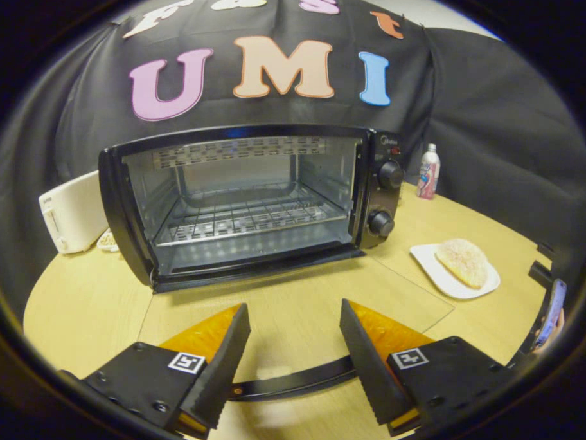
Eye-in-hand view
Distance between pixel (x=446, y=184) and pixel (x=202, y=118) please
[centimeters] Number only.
107.5
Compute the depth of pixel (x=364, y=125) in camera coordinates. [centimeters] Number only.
70.1
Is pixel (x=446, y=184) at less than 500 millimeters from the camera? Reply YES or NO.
NO
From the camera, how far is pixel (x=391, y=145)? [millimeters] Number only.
219
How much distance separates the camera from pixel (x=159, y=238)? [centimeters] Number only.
20.9
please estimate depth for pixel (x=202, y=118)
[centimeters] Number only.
53.7
